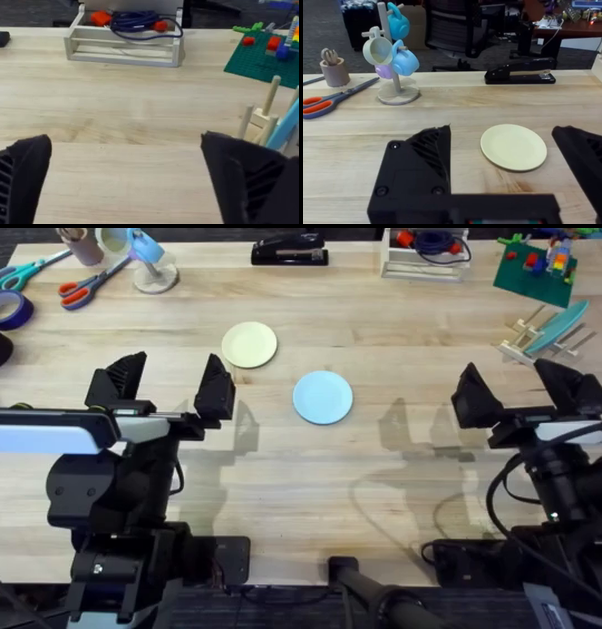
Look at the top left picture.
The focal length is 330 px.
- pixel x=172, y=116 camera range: 44.4cm
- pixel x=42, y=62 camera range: 53.9cm
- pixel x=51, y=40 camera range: 59.8cm
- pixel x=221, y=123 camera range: 43.6cm
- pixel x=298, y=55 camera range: 56.8cm
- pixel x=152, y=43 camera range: 52.6cm
